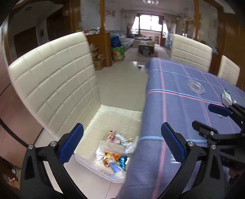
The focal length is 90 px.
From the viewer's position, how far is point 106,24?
3.014 m

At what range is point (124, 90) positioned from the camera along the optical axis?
1.550 metres

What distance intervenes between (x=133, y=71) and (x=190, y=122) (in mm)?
1952

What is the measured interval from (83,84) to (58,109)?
0.594ft

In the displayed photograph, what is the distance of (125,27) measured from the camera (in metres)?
4.568

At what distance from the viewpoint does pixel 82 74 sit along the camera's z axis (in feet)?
1.349

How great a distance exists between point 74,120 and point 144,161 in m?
0.380

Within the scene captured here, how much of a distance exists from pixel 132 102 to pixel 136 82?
0.526 metres

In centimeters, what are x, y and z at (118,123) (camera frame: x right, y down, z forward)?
(-2.2, 15.0, 55.9)

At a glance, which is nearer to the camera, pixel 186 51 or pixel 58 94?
pixel 58 94

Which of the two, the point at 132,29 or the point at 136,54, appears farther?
the point at 132,29

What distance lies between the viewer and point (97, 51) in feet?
6.561

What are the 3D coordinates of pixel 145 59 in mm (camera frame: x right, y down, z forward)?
(712, -1218, 2702)

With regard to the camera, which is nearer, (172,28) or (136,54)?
(136,54)

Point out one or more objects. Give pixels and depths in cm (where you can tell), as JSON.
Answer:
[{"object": "tiled floor", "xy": [122, 85], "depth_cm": 164.3}, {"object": "cream quilted chair", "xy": [53, 85], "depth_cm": 27.5}, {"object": "clear plastic bin", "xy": [98, 122]}]

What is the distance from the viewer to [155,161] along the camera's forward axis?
0.138 m

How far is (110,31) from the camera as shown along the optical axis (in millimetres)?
3445

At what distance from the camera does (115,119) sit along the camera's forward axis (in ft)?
1.914
